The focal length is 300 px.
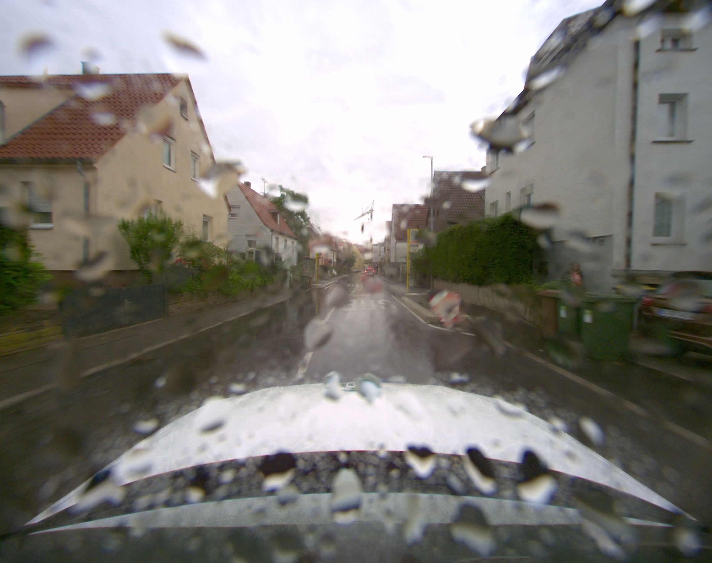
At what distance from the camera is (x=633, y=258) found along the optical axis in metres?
8.04

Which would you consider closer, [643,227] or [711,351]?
[711,351]

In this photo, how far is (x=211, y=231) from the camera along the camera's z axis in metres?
15.2

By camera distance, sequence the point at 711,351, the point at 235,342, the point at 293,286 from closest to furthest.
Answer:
1. the point at 711,351
2. the point at 235,342
3. the point at 293,286

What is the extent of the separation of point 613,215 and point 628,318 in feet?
14.7

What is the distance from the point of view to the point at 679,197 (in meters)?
8.01

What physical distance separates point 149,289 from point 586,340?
1022cm

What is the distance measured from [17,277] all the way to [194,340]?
222 inches

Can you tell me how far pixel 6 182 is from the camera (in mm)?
8564

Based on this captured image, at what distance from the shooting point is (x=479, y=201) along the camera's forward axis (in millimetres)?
23944

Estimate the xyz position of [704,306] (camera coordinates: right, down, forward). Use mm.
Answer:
(5060, 352, 4461)

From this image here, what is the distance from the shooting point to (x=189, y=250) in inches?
440

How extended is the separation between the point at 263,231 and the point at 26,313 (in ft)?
66.1

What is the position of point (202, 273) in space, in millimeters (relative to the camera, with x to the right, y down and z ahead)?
(-5881, -319, 11167)

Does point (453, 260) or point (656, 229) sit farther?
point (453, 260)

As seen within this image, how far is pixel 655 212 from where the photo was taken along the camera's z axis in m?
8.22

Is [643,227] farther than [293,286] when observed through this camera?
No

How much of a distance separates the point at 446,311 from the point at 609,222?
4.89 meters

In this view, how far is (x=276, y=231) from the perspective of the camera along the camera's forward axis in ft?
85.9

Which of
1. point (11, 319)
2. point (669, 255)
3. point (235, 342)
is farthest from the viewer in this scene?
point (235, 342)

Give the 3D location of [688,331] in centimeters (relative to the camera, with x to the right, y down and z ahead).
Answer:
(502, 75, 465)

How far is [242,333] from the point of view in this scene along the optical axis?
1418 centimetres

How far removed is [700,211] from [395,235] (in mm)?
31804
